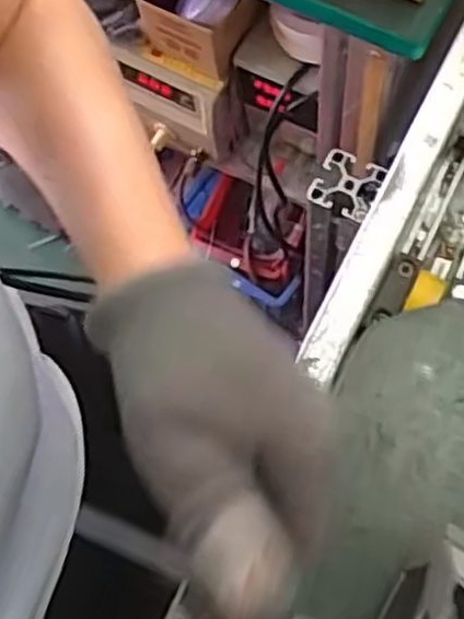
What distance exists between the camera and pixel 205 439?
0.24 m

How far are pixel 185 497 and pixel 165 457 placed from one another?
13mm

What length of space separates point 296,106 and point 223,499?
0.58m

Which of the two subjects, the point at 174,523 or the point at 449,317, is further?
the point at 449,317

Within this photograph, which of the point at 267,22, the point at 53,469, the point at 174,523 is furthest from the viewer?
the point at 267,22

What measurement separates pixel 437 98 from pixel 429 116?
0.052 feet

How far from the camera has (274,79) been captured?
738 mm

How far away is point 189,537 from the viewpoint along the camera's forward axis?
233 mm

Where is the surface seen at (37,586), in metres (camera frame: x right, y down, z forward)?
(-0.085, 0.123, 0.387)

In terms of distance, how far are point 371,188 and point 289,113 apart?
327 mm

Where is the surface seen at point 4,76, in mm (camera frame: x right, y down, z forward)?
(-101, -106, 363)

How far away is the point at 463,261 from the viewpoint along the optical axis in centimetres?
48.7

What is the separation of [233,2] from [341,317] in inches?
15.68

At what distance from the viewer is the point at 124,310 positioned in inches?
10.30

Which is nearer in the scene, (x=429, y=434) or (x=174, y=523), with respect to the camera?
(x=174, y=523)

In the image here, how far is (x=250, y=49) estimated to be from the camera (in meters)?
0.74

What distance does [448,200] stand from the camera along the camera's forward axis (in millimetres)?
503

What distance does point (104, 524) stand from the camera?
281 millimetres

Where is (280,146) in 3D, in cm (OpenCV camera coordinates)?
(5.5, -18.3, 86.3)

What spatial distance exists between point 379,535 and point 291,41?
0.48 metres

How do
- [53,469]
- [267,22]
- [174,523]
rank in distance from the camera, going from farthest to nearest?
[267,22] > [53,469] > [174,523]

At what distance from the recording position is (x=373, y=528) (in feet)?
1.25
